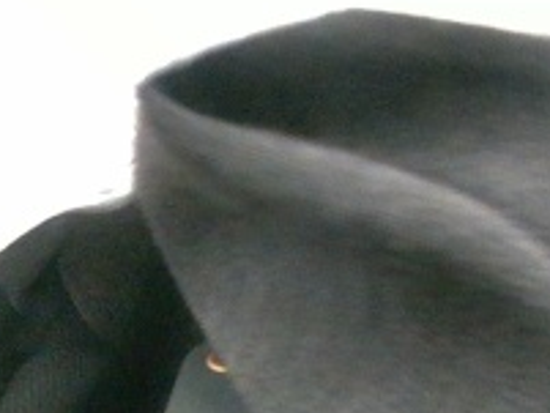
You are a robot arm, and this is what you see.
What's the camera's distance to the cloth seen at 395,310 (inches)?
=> 2.5 in.
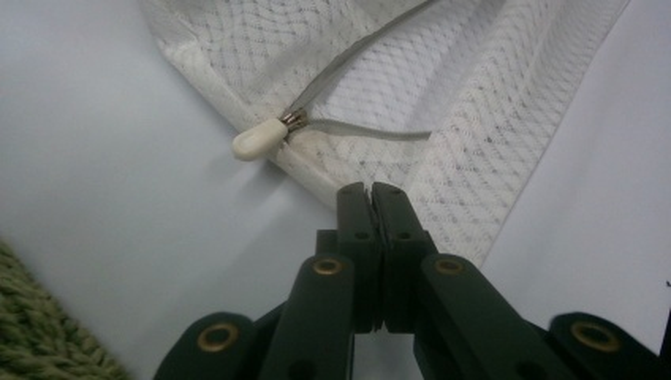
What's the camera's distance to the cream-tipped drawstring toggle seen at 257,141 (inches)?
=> 4.0 in.
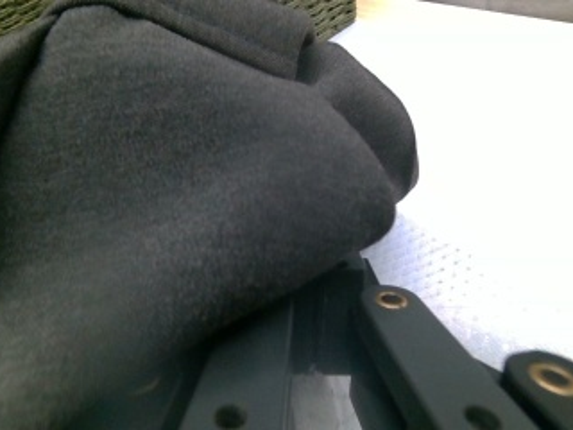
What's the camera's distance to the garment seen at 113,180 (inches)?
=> 2.5 in.
